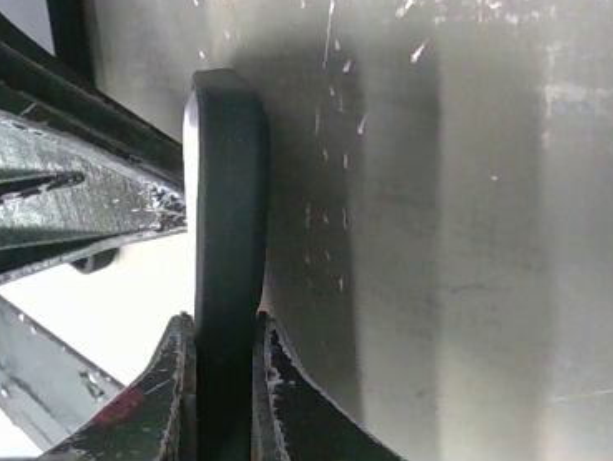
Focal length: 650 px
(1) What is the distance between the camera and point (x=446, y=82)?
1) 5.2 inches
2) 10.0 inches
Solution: 1) 5.2 inches
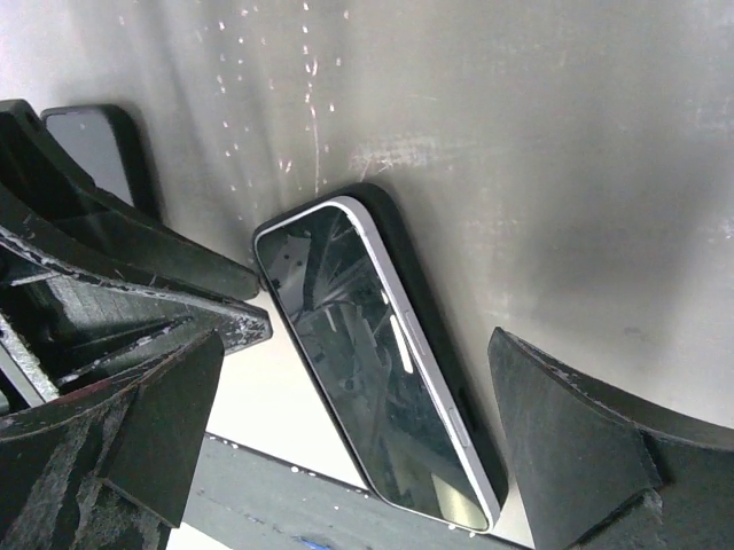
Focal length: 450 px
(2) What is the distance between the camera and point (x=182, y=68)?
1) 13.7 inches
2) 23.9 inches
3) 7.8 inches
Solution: 3) 7.8 inches
